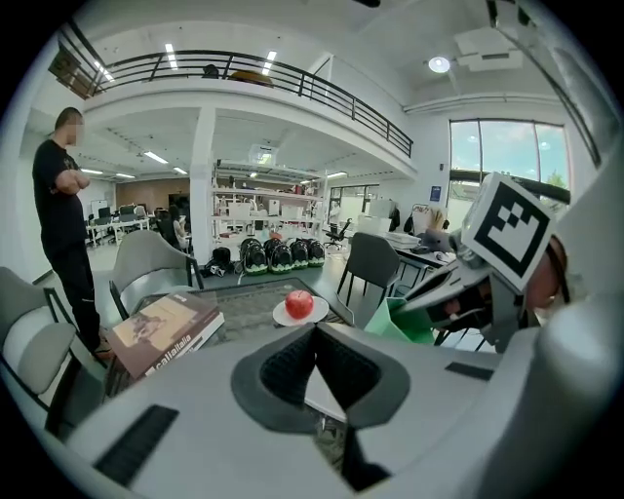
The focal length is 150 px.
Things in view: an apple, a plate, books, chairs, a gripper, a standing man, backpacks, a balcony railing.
1. which of the surface at (232,272) and the surface at (424,197) does the camera see from farther away
Answer in JSON.
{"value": "surface at (424,197)"}
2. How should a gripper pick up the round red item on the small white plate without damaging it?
Grip it gently around its sides.
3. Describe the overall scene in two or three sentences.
This is a bright, open workspace with white walls, large windows and an upper level with a dark railing. In the foreground, a gripper faces a table holding thick books and a small plate with food on it, with chairs around it. A man in dark clothes stands at the left, and shelves, bags and desks fill the background.
4. Not the pixel distance, the real one: how far is the point @ (405,323) from the surface at (397,265)? (Unit: cm) Answer in JSON.
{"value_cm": 103}
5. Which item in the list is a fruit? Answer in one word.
Apple
